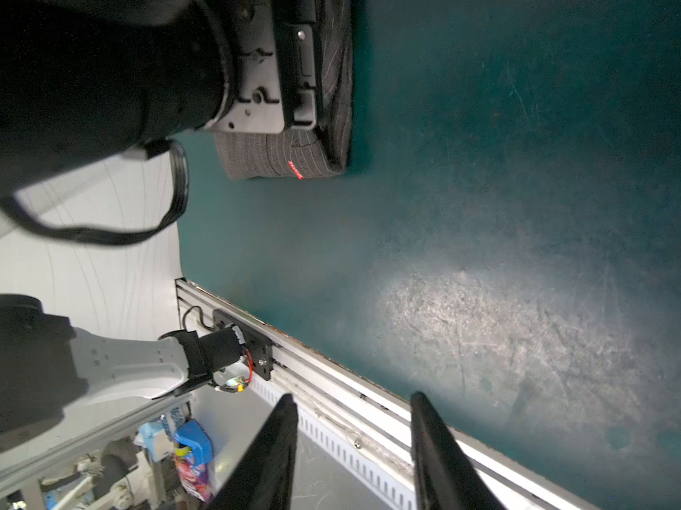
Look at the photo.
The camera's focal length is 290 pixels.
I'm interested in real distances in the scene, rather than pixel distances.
Between the spot at pixel x=525, y=267 and the spot at pixel x=337, y=168, the distance is 19.7 centimeters.
Between the spot at pixel x=370, y=77 and the spot at pixel x=77, y=83, the one that comes first in depth is the spot at pixel x=77, y=83.
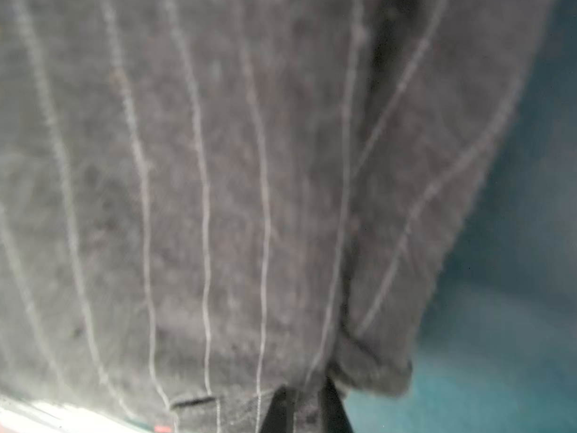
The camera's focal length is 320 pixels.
Between the spot at pixel x=125, y=228 and the spot at pixel x=440, y=325, the distance is 8.1 centimeters.
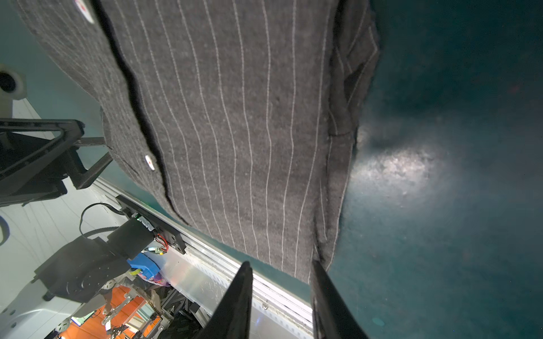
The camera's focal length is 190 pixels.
Between the spot at pixel x=128, y=17 and the spot at pixel x=187, y=253, the distance is 40.3 centimeters.
